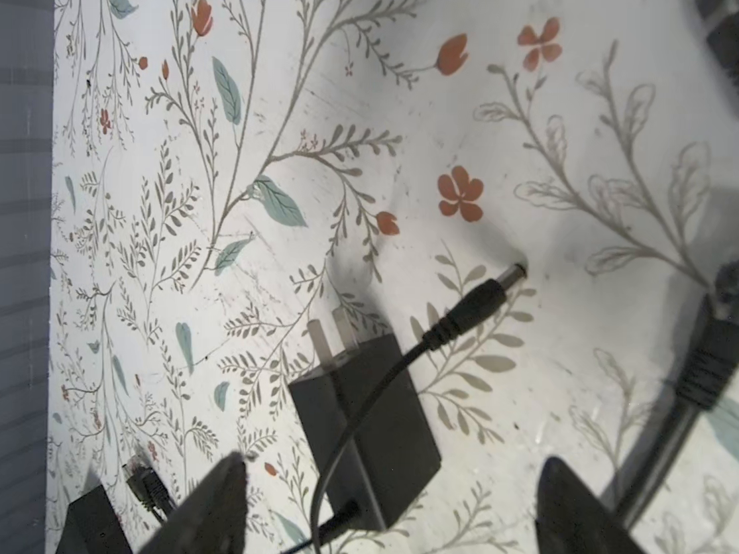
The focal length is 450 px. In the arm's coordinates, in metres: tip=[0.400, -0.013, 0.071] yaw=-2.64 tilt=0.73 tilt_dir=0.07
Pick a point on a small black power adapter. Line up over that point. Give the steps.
Small black power adapter: at (390, 463)
Going straight down, the gripper lands at: (507, 367)
Offset right in the image ≈ -0.027 m
Offset up in the image ≈ -0.031 m
Image right, in the arm's axes = (cos(yaw), sin(yaw)) = (cos(-2.64), sin(-2.64)) = (-0.877, -0.481)
Image up, in the arm's axes = (-sin(yaw), cos(yaw)) = (0.481, -0.877)
Move = offset right × image right + offset up × image up = -0.027 × (-0.877, -0.481) + (-0.031) × (0.481, -0.877) = (0.009, 0.040) m
Goal = tip + move = (0.400, -0.013) + (0.009, 0.040) = (0.409, 0.027) m
Distance to move = √(0.009² + 0.040²) = 0.041 m
Lined up before moving (within 0.02 m)? 0.041 ≥ 0.02, so no
